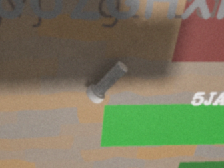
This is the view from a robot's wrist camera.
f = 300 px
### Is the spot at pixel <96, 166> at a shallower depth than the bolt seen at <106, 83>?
No.

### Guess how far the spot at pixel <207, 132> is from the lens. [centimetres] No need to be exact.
Approximately 24 cm.

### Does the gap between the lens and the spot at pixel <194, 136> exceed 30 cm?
No.

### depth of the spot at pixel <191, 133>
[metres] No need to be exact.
It's 0.24 m away.

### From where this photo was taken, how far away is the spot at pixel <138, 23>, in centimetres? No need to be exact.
The depth is 18 cm.

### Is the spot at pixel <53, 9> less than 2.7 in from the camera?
No.

